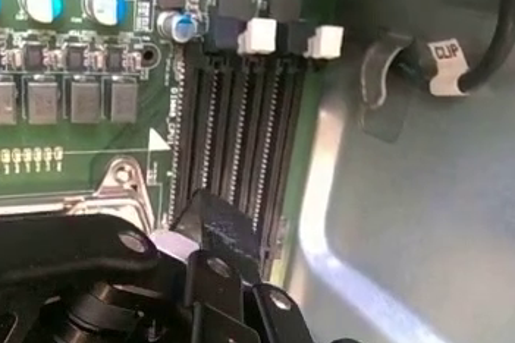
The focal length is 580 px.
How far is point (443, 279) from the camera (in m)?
0.15
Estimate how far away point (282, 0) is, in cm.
15.5
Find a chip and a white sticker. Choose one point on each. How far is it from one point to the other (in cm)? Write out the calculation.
Chip: pixel (40, 90), depth ≈ 13.8 cm
White sticker: pixel (448, 52), depth ≈ 13.4 cm
Difference across the image ≈ 9.6 cm
Depth difference = 13.8 − 13.4 = 0.4 cm
Straight-line distance = √(difference across the image² + depth difference²) = √(9.6² + 0.4²) = 9.6 cm
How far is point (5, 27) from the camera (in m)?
0.14
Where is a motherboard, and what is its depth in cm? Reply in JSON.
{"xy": [50, 59], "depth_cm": 14.2}
